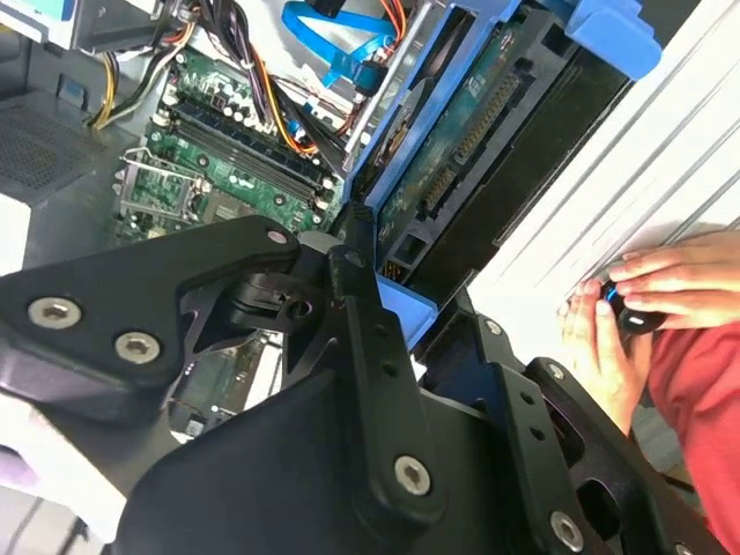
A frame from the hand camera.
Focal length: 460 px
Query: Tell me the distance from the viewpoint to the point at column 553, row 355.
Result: ~54.0 centimetres
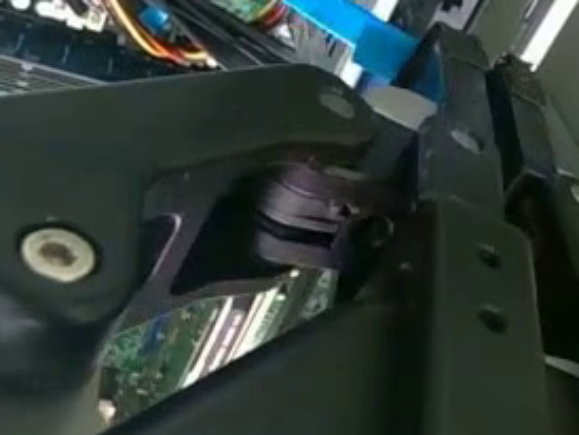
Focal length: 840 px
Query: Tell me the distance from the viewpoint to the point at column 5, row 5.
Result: ~32.4 centimetres
